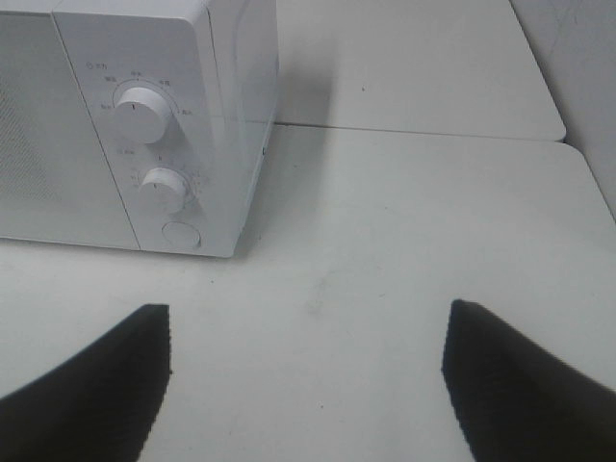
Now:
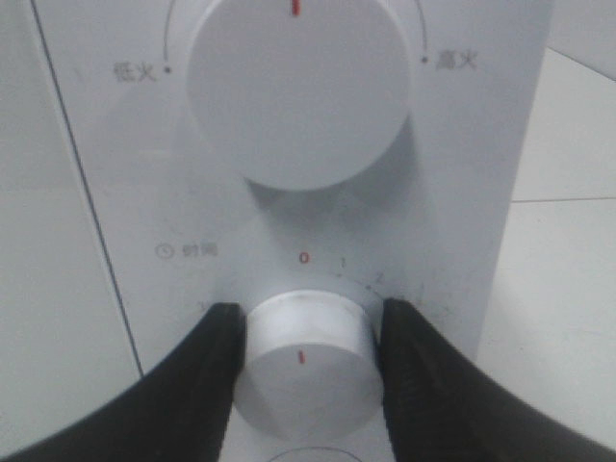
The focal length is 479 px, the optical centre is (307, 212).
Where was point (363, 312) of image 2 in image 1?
[179, 175]
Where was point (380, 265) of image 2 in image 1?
[182, 162]
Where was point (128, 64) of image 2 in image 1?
[102, 106]
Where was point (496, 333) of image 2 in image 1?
[308, 197]
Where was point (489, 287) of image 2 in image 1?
[218, 172]
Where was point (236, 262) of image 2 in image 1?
[139, 157]
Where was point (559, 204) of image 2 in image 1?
[397, 129]
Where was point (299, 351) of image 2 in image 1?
[154, 184]
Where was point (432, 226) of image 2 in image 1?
[194, 153]
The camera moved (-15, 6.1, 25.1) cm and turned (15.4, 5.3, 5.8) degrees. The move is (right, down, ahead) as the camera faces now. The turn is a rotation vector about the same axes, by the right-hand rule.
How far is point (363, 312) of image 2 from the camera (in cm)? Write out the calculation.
In image 1: (179, 175)
Lens distortion: small
Without the rotation = (179, 175) rotated by (-15.4, -5.3, -5.8) degrees = (130, 322)
Disparity in x = 130 - 363 = -233 px
Pixels from centre = 130 - 307 = -177 px
Depth = (focal length · move right - pixels from centre · move ahead) / disparity = (479 · (-15) - (-177) · 25.1) / (-233) = (-7185 - (-4442.7)) / (-233) = -2742.3 / (-233) = 11.8 cm
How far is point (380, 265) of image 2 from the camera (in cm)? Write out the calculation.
In image 1: (182, 162)
Lens distortion: small
Without the rotation = (182, 162) rotated by (-15.4, -5.3, -5.8) degrees = (133, 308)
Disparity in x = 133 - 380 = -247 px
Pixels from centre = 133 - 307 = -174 px
Depth = (focal length · move right - pixels from centre · move ahead) / disparity = (479 · (-15) - (-174) · 25.1) / (-247) = (-7185 - (-4367.4)) / (-247) = -2817.6 / (-247) = 11.4 cm
